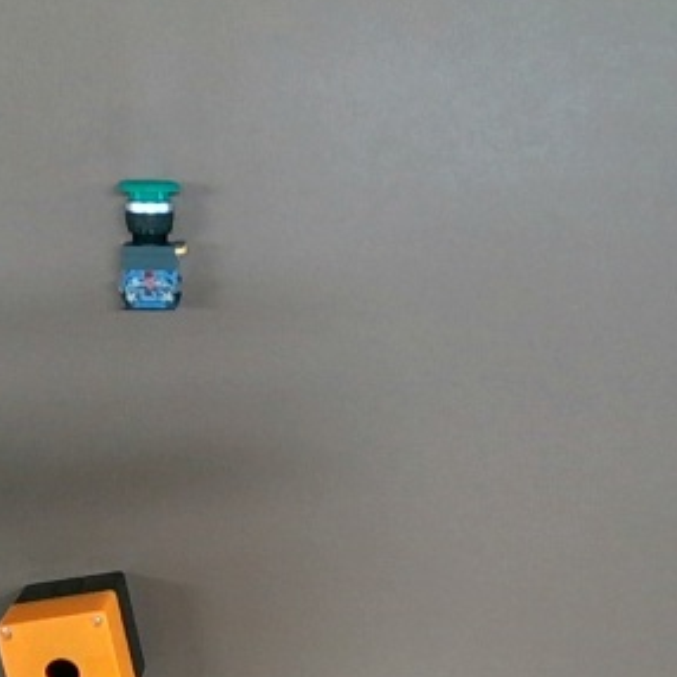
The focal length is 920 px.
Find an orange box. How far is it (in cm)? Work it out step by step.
Location: (67, 637)
Edges: (2, 664), (138, 643)
Size in pixels = sqrt((138 - 2)^2 + (664 - 643)^2) = 138 px
Physical size ≈ 8.7 cm
Depth = focal length * physical size / size in pixels = 920 * 8.7 / 138 = 58.0 cm
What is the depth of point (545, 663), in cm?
66.5
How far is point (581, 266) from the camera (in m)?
0.60
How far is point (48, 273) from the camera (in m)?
0.59
